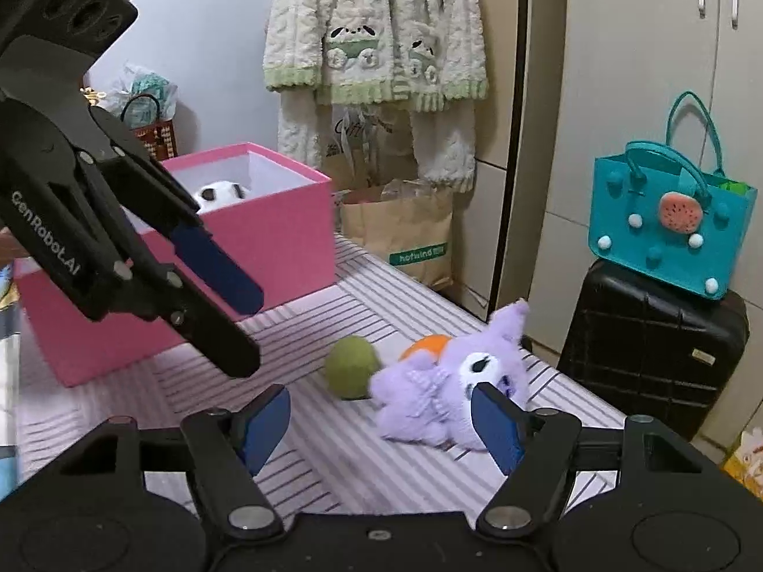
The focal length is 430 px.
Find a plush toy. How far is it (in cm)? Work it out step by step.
Location: (421, 394)
Edges: (376, 426), (525, 365)
Size in the image = √((525 − 376)² + (426 − 365)²) = 161 px
Physical size ≈ 10.0 cm
Depth = focal length × physical size ÷ size in the image = 430 × 10.0 ÷ 161 = 26.7 cm
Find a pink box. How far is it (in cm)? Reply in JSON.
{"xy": [276, 232], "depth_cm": 35.3}
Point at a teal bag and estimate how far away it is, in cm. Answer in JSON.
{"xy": [670, 221], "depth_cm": 58.1}
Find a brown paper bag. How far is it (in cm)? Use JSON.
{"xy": [406, 232], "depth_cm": 114.6}
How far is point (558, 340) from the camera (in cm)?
107.4
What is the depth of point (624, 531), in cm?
5.0
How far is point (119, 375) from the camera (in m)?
0.302
